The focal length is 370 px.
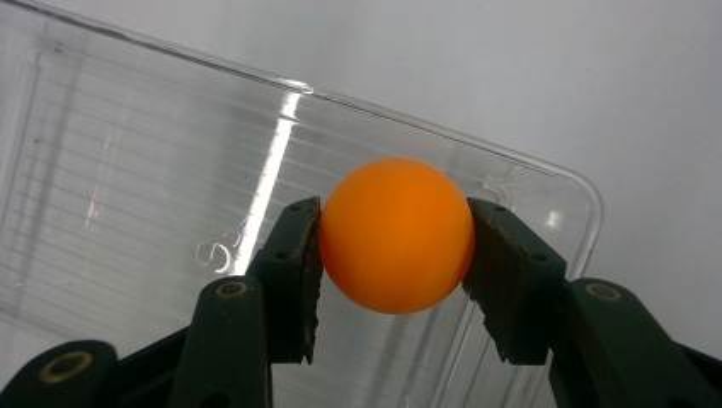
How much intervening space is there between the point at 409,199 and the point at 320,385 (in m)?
0.148

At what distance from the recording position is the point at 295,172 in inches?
7.10

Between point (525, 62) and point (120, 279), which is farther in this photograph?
point (120, 279)

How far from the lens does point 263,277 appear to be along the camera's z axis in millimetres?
67

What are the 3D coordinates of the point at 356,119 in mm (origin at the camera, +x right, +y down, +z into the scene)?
(-2, -40, 176)

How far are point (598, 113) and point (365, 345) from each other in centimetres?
15.2

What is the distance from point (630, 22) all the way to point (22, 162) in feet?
1.015

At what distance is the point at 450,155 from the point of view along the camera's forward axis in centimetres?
17.2

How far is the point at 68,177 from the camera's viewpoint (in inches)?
7.76

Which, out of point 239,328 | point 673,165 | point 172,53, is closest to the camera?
point 239,328

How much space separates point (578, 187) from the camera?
0.165 meters

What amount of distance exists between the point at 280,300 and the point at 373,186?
0.029m

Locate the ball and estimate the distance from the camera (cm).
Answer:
(395, 235), 7.2 cm

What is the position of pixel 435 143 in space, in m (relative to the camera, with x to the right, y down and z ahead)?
(0.034, -0.028, 0.172)

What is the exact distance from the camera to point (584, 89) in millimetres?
162

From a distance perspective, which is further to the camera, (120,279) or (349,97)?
(120,279)

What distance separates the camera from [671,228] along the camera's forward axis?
16.1cm

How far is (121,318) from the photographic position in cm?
19.8
